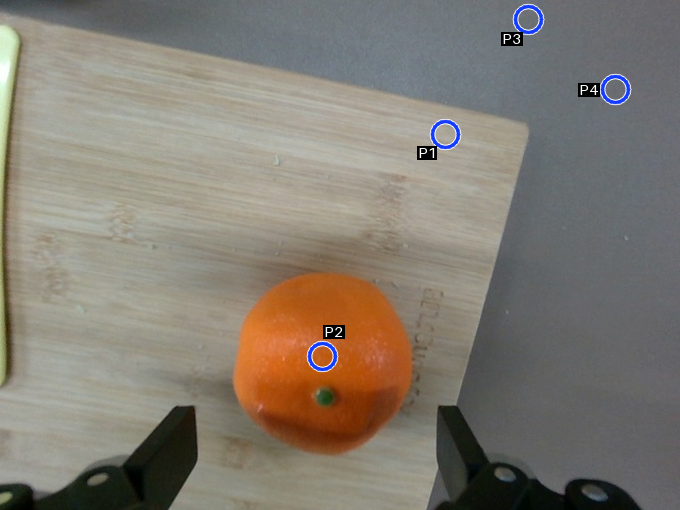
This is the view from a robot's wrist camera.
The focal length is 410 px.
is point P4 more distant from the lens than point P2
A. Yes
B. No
A
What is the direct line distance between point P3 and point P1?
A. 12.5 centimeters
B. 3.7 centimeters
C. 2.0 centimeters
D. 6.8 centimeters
D
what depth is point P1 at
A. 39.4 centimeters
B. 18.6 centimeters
B
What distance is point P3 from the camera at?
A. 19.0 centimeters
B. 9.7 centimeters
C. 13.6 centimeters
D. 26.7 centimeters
A
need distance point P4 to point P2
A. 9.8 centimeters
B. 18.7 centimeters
B
